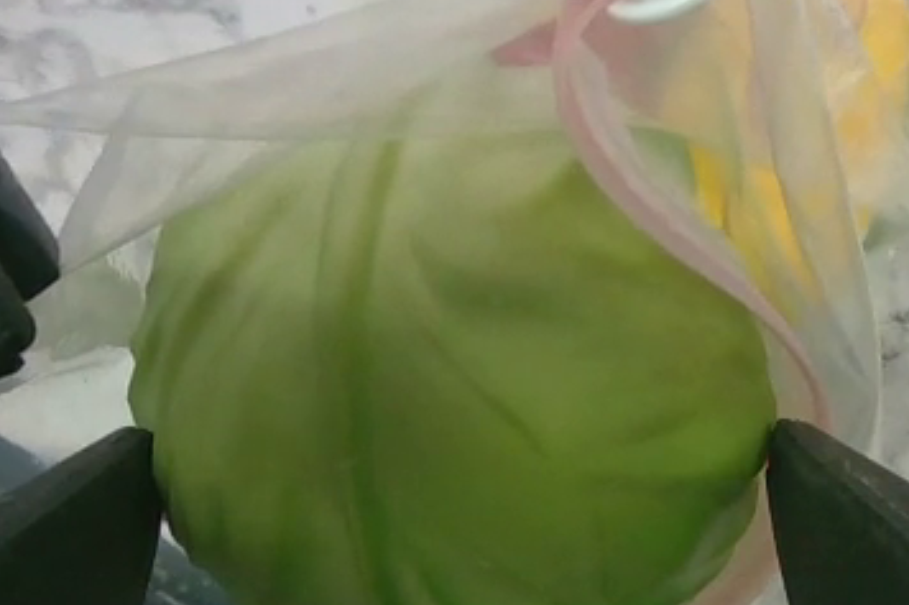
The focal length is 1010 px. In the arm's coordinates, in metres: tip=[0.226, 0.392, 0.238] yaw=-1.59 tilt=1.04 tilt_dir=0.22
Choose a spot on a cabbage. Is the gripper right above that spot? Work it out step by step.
Cabbage: at (458, 425)
Spot straight below the gripper: (466, 449)
Error right in the image ~ 0.011 m
Error up in the image ~ 0.003 m
Image right, in the arm's axes = (cos(yaw), sin(yaw)) = (cos(-1.59), sin(-1.59)) = (-0.019, -1.000)
Image up, in the arm's axes = (-sin(yaw), cos(yaw)) = (1.000, -0.019)
Move = error right * image right + error up * image up = 0.011 * (-0.019, -1.000) + 0.003 * (1.000, -0.019) = (0.003, -0.011) m
Target = tip + move = (0.226, 0.392) + (0.003, -0.011) = (0.229, 0.381) m
Length of the move = sqrt(0.003**2 + (-0.011)**2) = 0.011 m
Lined up (within 0.02 m)? 0.011 < 0.02, so yes
